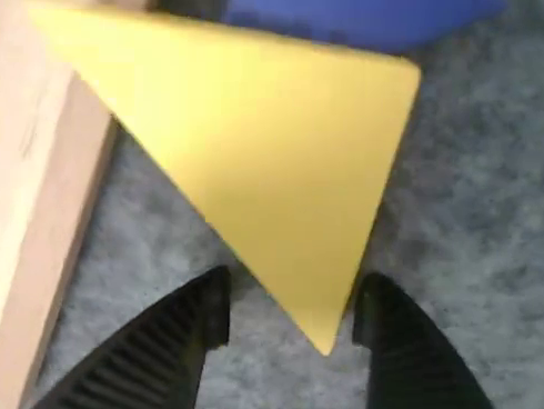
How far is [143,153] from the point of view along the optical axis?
0.113 metres

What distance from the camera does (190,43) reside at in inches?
3.71

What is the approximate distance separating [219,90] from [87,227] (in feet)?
0.162

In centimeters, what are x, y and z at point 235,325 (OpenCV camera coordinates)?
(-0.9, 3.0, 12.7)

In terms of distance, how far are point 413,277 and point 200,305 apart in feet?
0.166

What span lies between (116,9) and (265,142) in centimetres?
3.9

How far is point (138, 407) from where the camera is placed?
8.4 cm

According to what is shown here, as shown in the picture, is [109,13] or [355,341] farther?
[355,341]

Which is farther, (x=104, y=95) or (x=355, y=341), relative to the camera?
(x=355, y=341)

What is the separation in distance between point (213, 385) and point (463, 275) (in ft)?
0.226

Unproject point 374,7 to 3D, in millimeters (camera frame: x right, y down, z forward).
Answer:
(19, -37, 96)

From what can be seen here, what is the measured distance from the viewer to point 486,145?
0.361 feet

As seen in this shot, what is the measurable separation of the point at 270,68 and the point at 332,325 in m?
0.058

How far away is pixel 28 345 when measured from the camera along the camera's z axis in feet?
0.402

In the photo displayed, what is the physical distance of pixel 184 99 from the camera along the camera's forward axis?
98mm

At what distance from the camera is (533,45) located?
0.103 meters

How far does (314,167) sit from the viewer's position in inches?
4.00

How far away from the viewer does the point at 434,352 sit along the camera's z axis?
0.320ft

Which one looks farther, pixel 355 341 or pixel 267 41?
pixel 355 341

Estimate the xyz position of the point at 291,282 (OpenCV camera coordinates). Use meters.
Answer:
(0.004, 0.017, 0.111)

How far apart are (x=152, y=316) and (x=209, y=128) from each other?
0.132 feet
